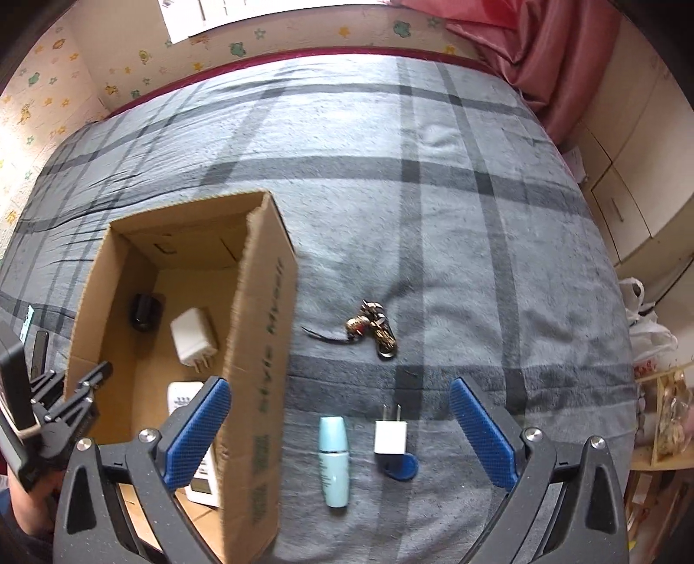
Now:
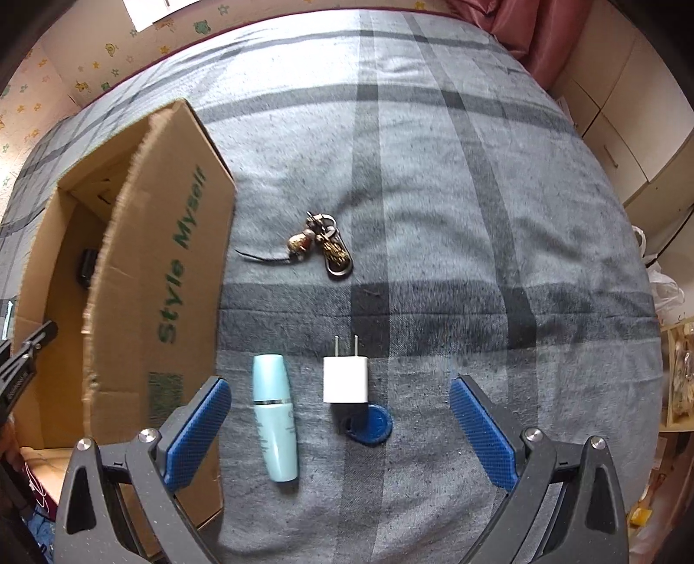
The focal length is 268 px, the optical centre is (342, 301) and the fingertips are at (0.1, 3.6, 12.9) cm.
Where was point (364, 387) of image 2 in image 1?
[404, 443]
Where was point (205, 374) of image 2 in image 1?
[279, 429]
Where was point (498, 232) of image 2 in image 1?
[508, 323]
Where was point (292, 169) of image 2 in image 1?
[348, 254]
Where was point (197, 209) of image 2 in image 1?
[278, 297]
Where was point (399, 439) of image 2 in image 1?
[422, 476]
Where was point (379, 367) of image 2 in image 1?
[412, 427]
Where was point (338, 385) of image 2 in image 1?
[385, 442]
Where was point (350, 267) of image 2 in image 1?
[395, 351]
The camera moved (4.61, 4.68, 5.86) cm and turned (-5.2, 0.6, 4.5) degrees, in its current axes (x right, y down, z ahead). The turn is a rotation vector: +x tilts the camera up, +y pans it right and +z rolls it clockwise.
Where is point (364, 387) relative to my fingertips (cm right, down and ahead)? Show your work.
Same point in image 1: (404, 443)
Lens distortion: too large to triangulate
Depth ≈ 15.5 cm
Right of the camera ≈ 1.3 cm
Down from the camera ≈ 5.2 cm
Offset = (right, down, depth) − fingertips = (1.3, 5.2, 15.5) − (0.1, 3.6, 12.9) = (1.2, 1.6, 2.6) cm
Between the fingers? no
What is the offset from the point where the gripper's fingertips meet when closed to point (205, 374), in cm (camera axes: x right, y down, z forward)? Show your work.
Same point in image 1: (279, 429)
Lens distortion: too large to triangulate
Depth ≈ 16.7 cm
Right of the camera ≈ -9.7 cm
Down from the camera ≈ 5.2 cm
Offset = (right, down, depth) − fingertips = (-9.7, 5.2, 16.7) − (0.1, 3.6, 12.9) = (-9.8, 1.6, 3.8) cm
Between the fingers? no
